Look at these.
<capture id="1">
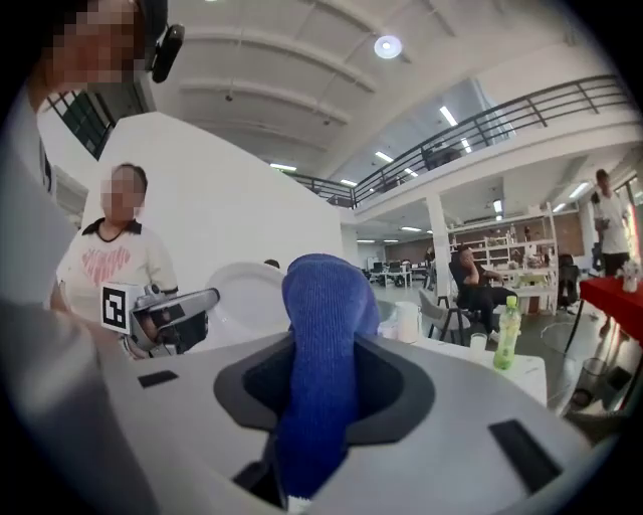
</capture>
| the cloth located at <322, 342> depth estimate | 0.3 feet. |
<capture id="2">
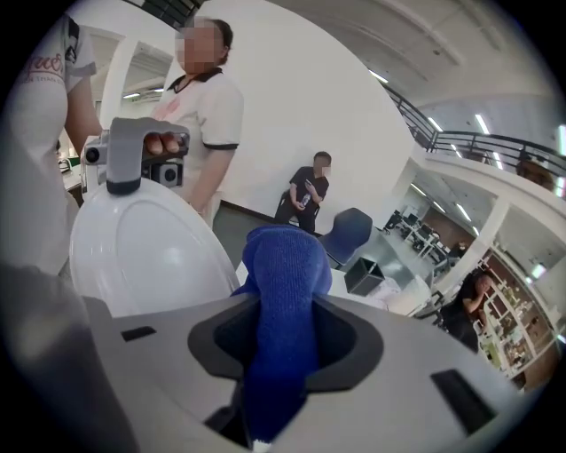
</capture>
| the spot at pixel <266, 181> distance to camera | 5.7 feet. |
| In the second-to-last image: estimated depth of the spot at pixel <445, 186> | 7.6 feet. |
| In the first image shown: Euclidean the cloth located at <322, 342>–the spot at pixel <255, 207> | 6.7 feet. |
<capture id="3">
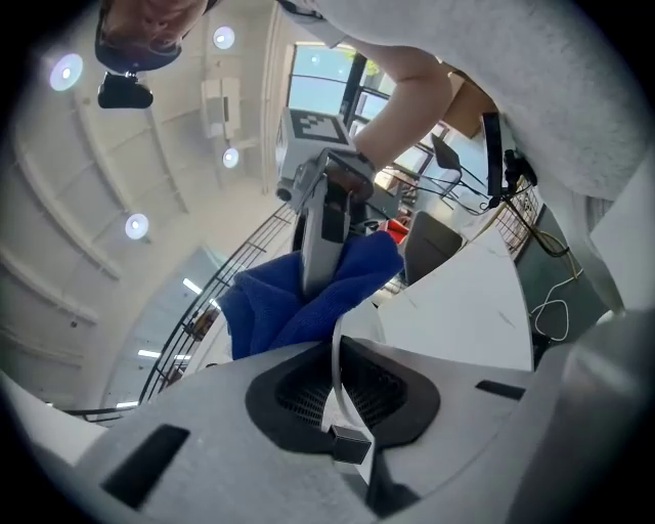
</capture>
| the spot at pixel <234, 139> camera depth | 11.9 feet. |
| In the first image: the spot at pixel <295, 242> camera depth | 6.7 feet. |
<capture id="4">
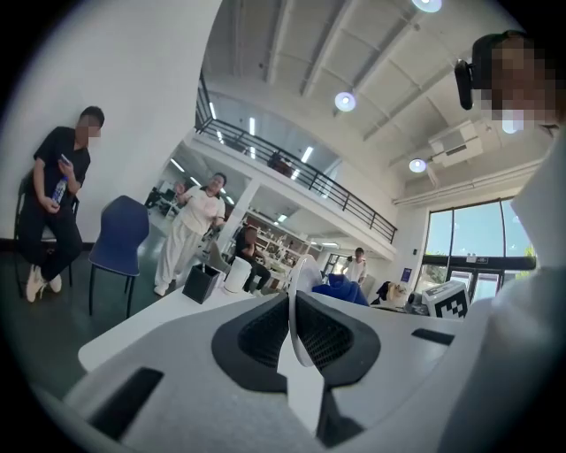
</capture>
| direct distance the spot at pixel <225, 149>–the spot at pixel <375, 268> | 21.5 feet. |
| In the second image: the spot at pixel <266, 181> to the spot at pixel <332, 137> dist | 3.3 feet. |
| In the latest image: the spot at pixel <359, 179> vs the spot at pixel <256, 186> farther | The spot at pixel <359, 179>. |
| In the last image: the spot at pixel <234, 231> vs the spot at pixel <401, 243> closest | The spot at pixel <234, 231>. |
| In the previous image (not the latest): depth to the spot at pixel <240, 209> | 15.4 feet. |
